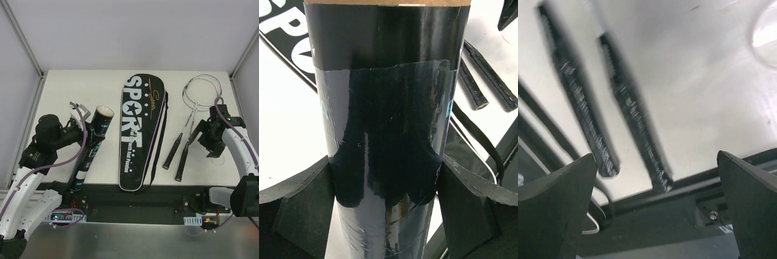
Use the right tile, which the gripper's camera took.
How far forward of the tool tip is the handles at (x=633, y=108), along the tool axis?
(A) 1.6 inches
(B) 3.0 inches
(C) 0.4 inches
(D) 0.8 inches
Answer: (B) 3.0 inches
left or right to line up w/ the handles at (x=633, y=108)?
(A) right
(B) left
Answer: (B) left
